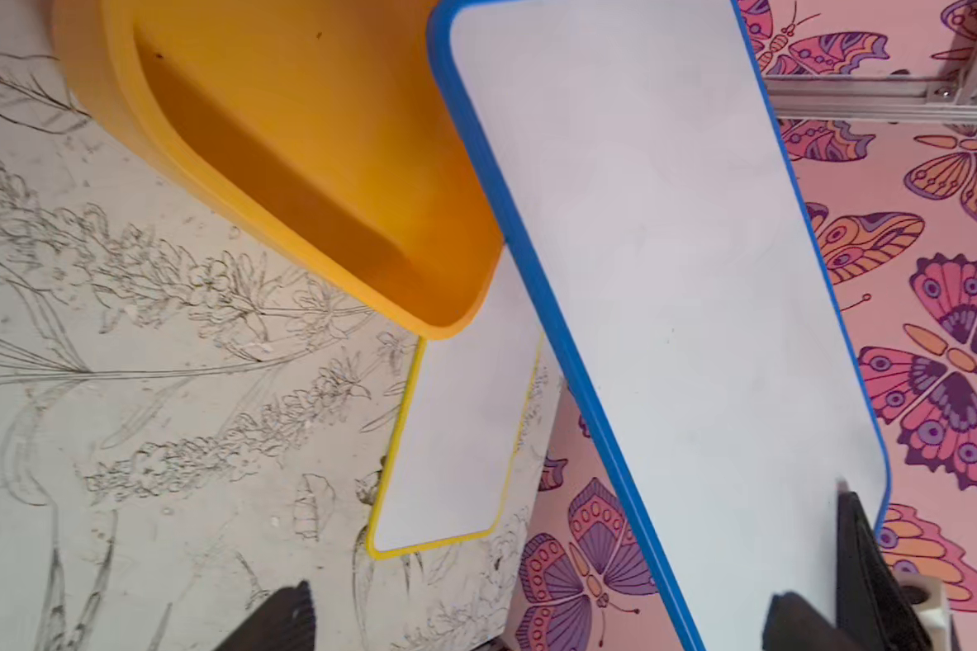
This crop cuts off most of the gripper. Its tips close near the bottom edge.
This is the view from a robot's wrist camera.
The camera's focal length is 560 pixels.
### Please give the horizontal and the vertical move that line up the jaws with the blue-edged whiteboard at pixel x=599, y=82.
Correction is 0.8 in to the right and 2.6 in up.

